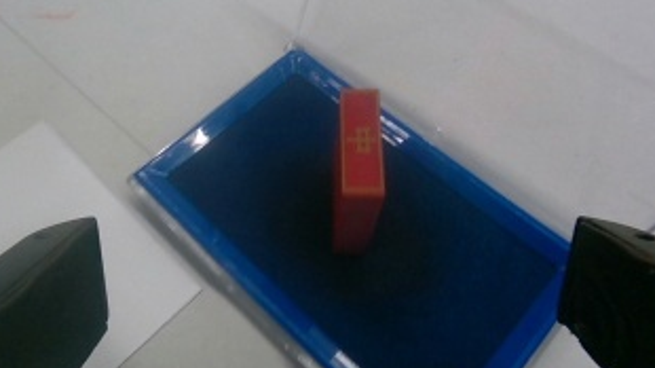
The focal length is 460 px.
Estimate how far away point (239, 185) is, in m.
0.160
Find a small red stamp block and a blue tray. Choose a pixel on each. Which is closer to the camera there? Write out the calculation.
Small red stamp block: at (360, 178), depth ≈ 11.3 cm
Blue tray: at (419, 318), depth ≈ 13.8 cm
Comparison: 11.3 < 13.8
Closer to the camera: small red stamp block
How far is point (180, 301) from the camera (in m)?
0.158
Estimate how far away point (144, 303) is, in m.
0.159
